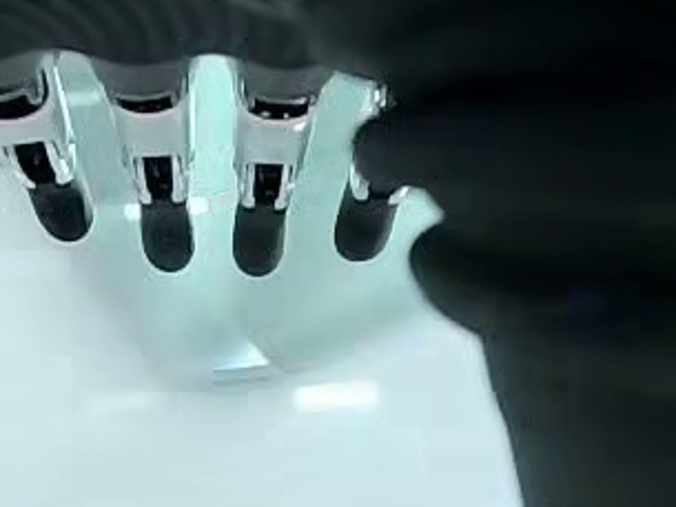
how much farther the surface at column 167, row 160 is than the surface at column 27, row 27 - 72 mm.
front-most of the surface at column 459, row 304, the surface at column 661, row 105 - The surface at column 661, row 105.
the surface at column 513, row 330 distance to camera - 68 mm.
